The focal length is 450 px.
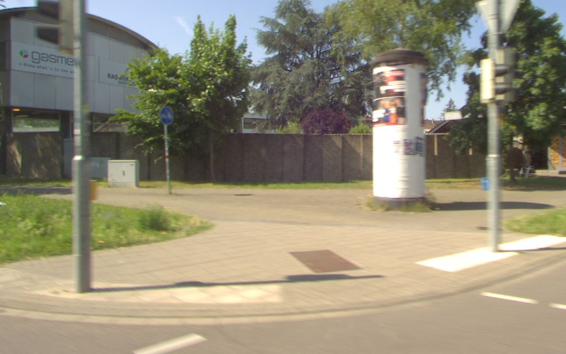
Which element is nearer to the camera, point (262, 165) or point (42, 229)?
point (42, 229)

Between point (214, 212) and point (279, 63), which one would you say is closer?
point (214, 212)

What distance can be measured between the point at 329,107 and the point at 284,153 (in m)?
25.2

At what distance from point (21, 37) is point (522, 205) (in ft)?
87.3

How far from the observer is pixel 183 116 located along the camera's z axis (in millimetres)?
19905

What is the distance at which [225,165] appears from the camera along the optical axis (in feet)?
76.9

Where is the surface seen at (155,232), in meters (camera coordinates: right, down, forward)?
(-2.19, 0.91, 8.12)

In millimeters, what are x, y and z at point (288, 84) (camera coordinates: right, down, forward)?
(605, -8769, 43843)

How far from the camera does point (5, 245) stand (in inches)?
269

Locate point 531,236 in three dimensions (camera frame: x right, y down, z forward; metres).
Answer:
(4.69, 1.10, 8.06)

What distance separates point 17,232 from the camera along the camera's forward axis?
732 cm

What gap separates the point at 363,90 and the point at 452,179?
79.7 ft

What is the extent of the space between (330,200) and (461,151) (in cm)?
776

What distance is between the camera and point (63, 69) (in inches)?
1095

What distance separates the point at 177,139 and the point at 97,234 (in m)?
13.3

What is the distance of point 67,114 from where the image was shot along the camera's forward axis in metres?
30.2

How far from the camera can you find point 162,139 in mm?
21039

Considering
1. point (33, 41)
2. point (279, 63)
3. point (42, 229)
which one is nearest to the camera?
point (42, 229)

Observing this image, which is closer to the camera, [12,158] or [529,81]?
[529,81]

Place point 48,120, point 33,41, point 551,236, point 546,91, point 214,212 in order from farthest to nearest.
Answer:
point 48,120, point 33,41, point 546,91, point 214,212, point 551,236

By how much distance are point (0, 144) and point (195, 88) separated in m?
14.8

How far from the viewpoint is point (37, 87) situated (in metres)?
26.8

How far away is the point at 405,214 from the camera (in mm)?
11386
